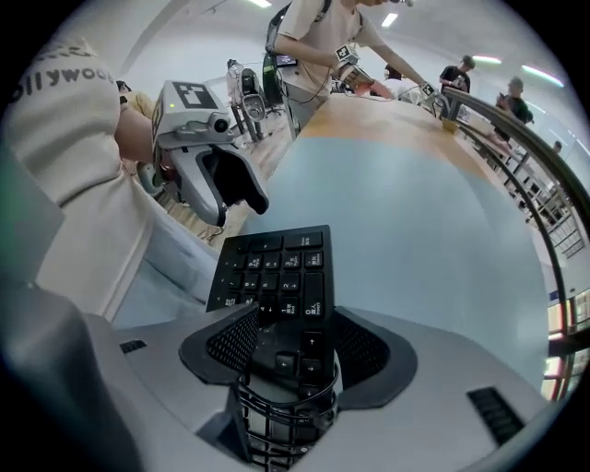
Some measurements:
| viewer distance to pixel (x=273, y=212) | 222 mm |
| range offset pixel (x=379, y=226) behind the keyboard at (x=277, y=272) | 74 mm |
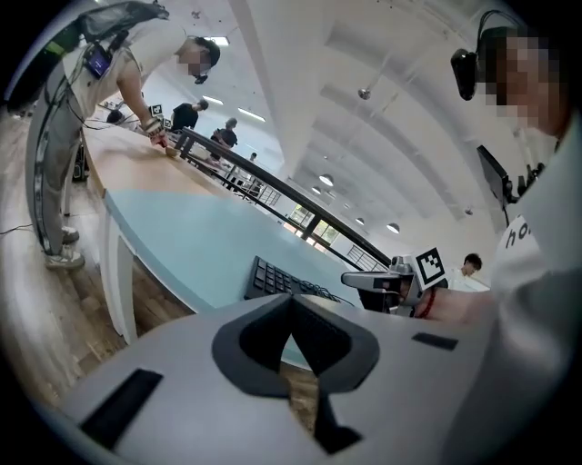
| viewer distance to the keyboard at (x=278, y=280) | 275 mm |
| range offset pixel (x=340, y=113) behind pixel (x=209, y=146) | 1829 mm |
